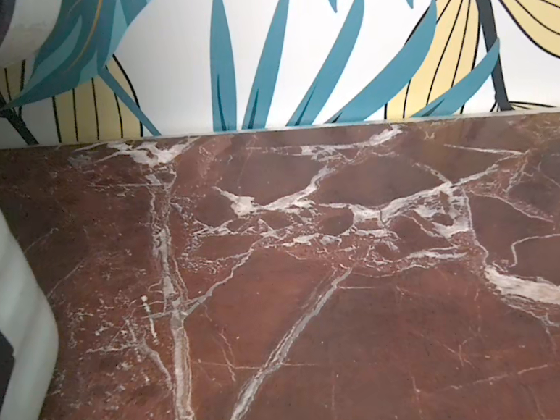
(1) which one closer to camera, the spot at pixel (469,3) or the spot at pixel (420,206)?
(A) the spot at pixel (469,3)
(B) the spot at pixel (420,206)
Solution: B
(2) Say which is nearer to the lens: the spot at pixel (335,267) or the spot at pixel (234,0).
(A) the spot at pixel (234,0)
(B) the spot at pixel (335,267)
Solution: B
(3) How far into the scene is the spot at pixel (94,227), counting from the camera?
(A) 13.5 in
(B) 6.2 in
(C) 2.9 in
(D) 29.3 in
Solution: A
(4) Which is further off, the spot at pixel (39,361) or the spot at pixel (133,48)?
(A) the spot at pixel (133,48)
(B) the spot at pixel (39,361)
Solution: A
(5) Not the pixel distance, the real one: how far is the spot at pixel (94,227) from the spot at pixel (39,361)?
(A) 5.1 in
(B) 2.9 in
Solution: A
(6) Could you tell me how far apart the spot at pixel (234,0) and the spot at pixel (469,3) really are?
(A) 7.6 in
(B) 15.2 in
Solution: A
